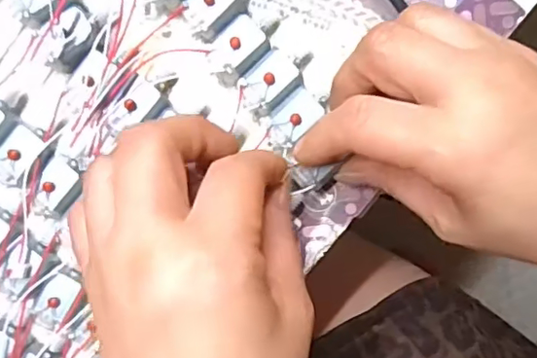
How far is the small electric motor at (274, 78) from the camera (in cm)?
24.8
